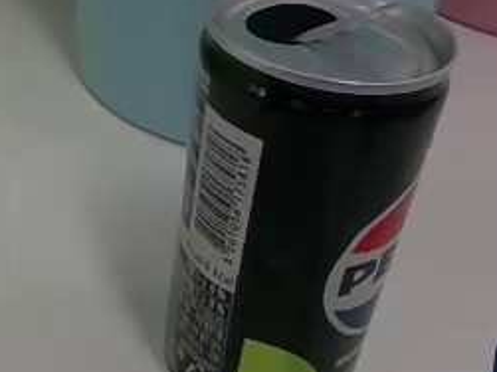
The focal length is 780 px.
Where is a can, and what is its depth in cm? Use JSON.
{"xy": [311, 133], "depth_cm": 14.6}
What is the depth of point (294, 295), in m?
0.17
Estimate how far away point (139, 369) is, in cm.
20.8
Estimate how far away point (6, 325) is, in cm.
21.6
